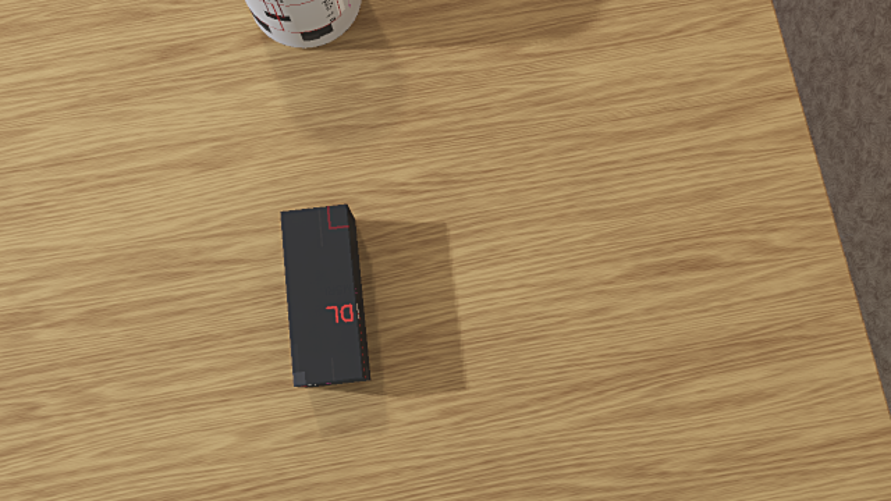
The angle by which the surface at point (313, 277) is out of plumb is 90°.
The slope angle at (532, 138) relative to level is 0°.
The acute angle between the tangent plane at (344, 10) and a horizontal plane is 90°.
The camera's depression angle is 79°.
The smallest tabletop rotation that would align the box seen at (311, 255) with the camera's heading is 6°.
